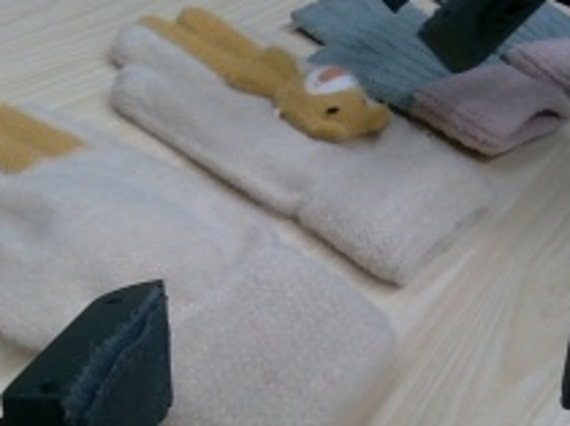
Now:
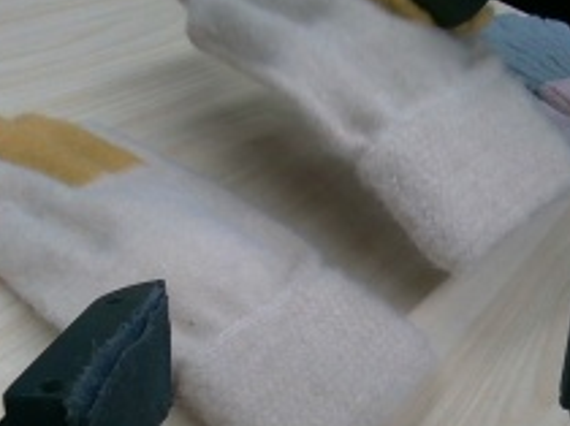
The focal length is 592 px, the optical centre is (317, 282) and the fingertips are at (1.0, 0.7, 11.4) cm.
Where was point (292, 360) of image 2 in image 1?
[242, 347]
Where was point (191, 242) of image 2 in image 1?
[133, 228]
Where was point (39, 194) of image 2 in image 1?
out of view
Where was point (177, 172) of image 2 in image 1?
[124, 154]
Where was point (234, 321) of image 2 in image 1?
[180, 309]
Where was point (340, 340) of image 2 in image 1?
[294, 323]
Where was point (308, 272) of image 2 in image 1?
[260, 254]
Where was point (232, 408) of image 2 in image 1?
[178, 400]
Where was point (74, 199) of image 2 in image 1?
[10, 187]
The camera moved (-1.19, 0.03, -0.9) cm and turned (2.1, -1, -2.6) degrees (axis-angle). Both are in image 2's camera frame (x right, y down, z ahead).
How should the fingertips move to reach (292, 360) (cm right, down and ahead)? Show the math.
Same point in image 1: (242, 347)
Lens distortion: small
Corrected for the turn = (242, 347) rotated by (-2.1, 1, 2.6) degrees = (249, 366)
Disparity in x = 249 − 292 = -43 px
Pixels from centre = 249 − 317 = -68 px
Depth = (focal length × move right − pixels from centre × move ahead) ÷ disparity = (592 × (-1.19) − (-68) × (-0.9)) ÷ (-43) = (-704.48 − 61.2) ÷ (-43) = -765.68 ÷ (-43) = 17.8 cm
Right of the camera = (x − centre x) × depth ÷ focal length = (292 − 317) × 17.8 ÷ 592 = -0.8 cm
Down from the camera = (y − centre y) × depth ÷ focal length = (360 − 282) × 17.8 ÷ 592 = 2.3 cm
From the fingertips = (right, down, depth) − fingertips = (-0.8, 2.3, 17.8) − (1.0, 0.7, 11.4) = (-1.8, 1.6, 6.4) cm
Would closing now pinch that exact spot? no
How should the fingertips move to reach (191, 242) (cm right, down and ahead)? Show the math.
Same point in image 1: (133, 228)
Lens distortion: small
Corrected for the turn = (133, 228) rotated by (-2.1, 1, 2.6) degrees = (147, 242)
Disparity in x = 147 − 191 = -44 px
Pixels from centre = 147 − 317 = -170 px
Depth = (focal length × move right − pixels from centre × move ahead) ÷ disparity = (592 × (-1.19) − (-170) × (-0.9)) ÷ (-44) = (-704.48 − 153) ÷ (-44) = -857.48 ÷ (-44) = 19.5 cm
Right of the camera = (x − centre x) × depth ÷ focal length = (191 − 317) × 19.5 ÷ 592 = -4.2 cm
Down from the camera = (y − centre y) × depth ÷ focal length = (242 − 282) × 19.5 ÷ 592 = -1.3 cm
From the fingertips = (right, down, depth) − fingertips = (-4.2, -1.3, 19.5) − (1.0, 0.7, 11.4) = (-5.2, -2.0, 8.1) cm
Would closing now pinch that exact spot? no
